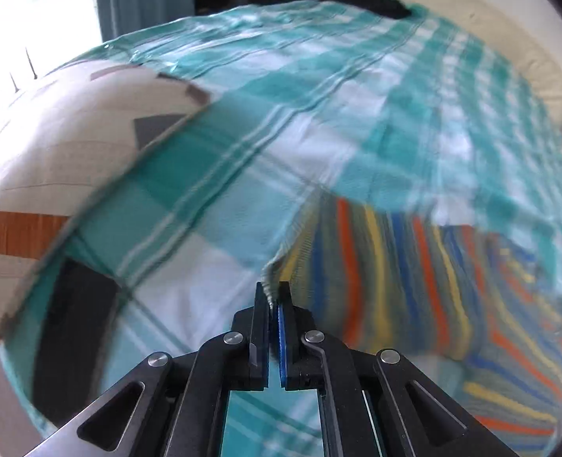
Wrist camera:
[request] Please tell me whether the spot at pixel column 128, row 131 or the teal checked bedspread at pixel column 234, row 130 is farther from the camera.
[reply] The teal checked bedspread at pixel column 234, row 130
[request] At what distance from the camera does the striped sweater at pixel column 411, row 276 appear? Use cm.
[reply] Around 17.0 cm
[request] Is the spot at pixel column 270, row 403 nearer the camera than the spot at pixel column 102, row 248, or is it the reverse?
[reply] The spot at pixel column 270, row 403
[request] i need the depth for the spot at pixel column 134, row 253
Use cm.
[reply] Around 16.1 cm
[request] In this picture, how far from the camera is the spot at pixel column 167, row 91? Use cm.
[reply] Around 19.7 cm
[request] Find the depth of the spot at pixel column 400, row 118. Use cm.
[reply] Around 29.0 cm
